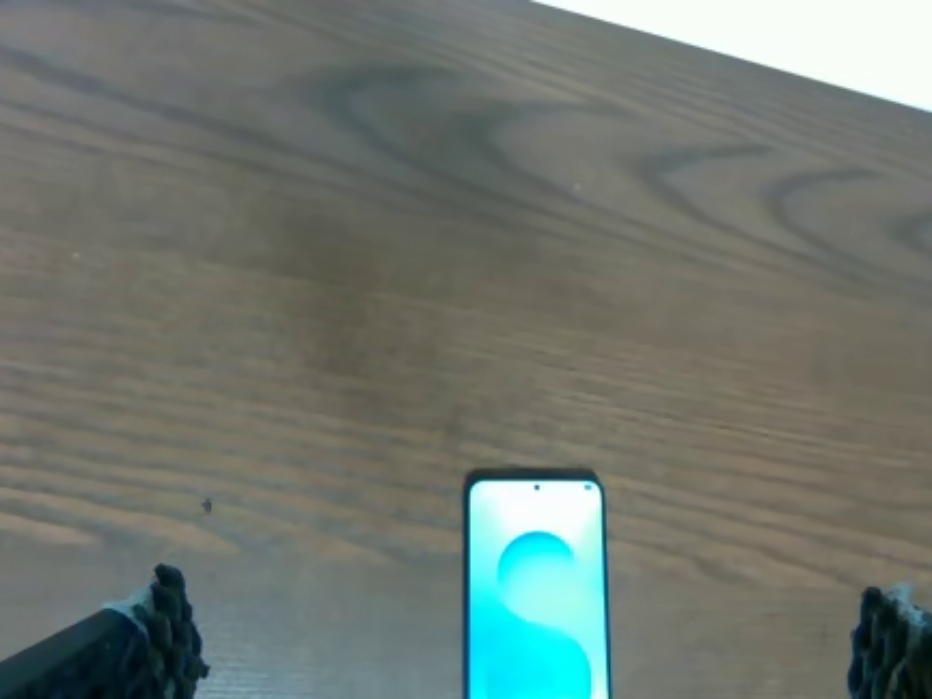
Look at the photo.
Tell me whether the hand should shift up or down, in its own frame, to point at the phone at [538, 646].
The gripper should go down.
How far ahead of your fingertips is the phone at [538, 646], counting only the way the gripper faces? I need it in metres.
Roughly 0.187 m ahead of the tips.
